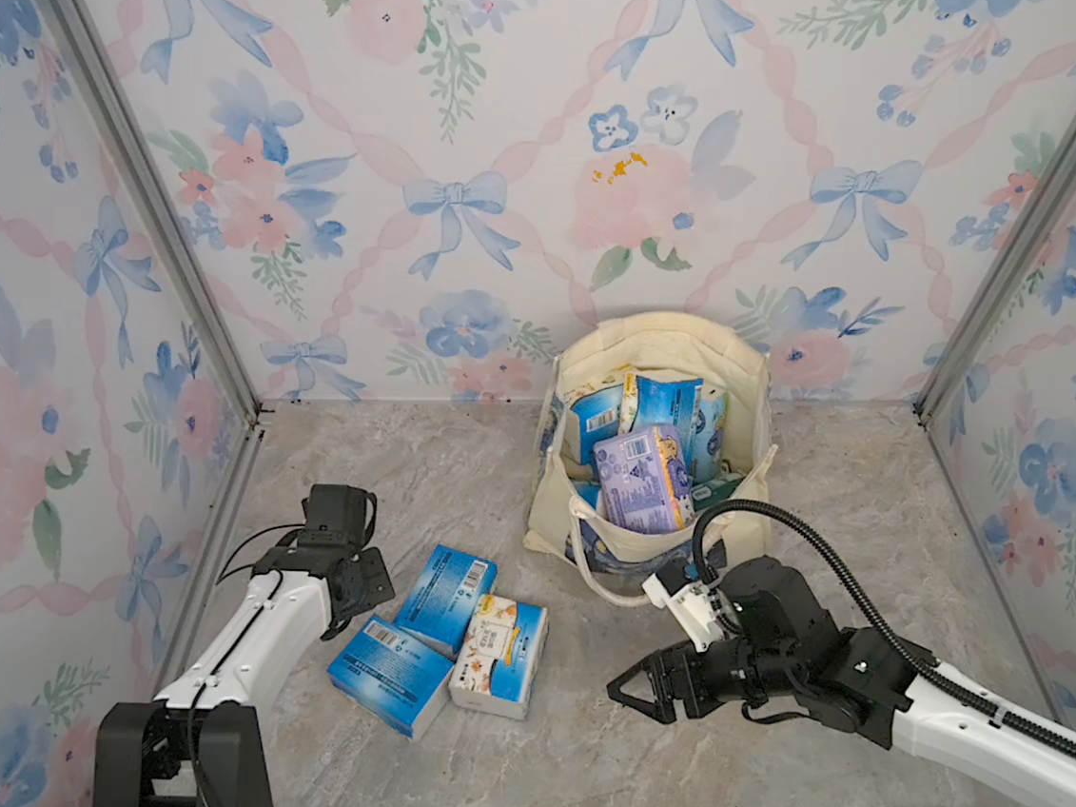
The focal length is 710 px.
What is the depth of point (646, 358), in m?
1.01
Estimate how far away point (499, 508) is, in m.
1.10
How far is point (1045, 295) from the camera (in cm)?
99.7
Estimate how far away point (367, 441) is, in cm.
118.9
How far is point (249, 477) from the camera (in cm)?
116.5
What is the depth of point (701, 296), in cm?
111.1
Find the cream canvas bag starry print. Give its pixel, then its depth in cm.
(655, 447), 83.4 cm
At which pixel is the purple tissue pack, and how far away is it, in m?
(644, 478), 0.844 m
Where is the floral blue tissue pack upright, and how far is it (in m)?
(709, 409), 0.952 m
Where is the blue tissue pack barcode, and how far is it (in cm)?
(658, 403), 89.6 cm
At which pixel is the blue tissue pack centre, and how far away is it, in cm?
(440, 610), 91.0 cm
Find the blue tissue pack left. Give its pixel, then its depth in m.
(401, 676), 0.853 m
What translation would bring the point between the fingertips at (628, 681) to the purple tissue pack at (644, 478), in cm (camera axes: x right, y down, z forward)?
3.0, -21.6, 9.3
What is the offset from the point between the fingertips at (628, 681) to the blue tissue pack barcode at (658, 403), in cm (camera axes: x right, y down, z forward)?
5.4, -31.0, 14.4
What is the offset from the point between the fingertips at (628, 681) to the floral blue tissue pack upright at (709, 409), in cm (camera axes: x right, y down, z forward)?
13.1, -30.8, 20.0
